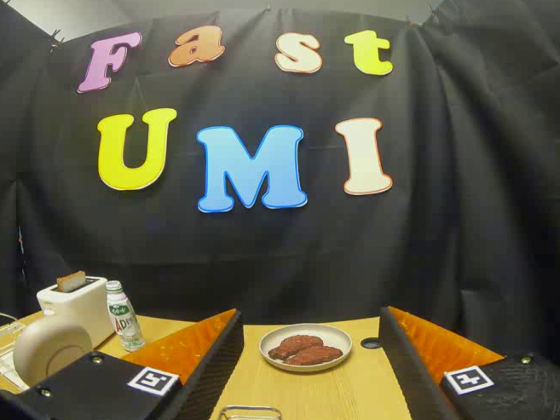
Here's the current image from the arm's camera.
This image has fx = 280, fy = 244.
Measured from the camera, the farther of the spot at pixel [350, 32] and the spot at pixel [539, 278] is the spot at pixel [350, 32].
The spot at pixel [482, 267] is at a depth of 0.686m.
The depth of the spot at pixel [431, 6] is 0.748m.
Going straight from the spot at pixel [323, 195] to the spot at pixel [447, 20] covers 0.941m.
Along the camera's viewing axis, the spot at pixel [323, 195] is 0.836m out.
